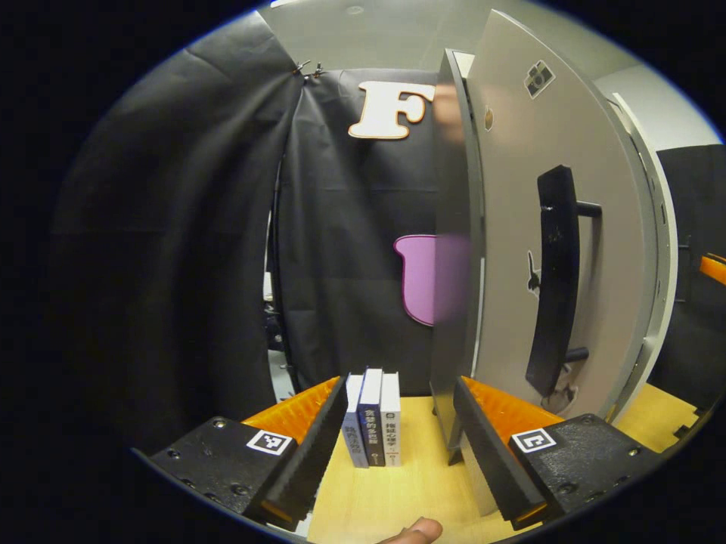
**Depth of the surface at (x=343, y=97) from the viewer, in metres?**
About 0.612m.

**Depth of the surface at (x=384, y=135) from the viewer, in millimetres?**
About 604mm.

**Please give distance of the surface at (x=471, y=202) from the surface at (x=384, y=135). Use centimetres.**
About 47.3cm.

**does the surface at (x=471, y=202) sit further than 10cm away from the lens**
Yes.

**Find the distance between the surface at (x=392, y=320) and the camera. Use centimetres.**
About 69.4cm.

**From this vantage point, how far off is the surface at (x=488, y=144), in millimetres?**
About 257mm.

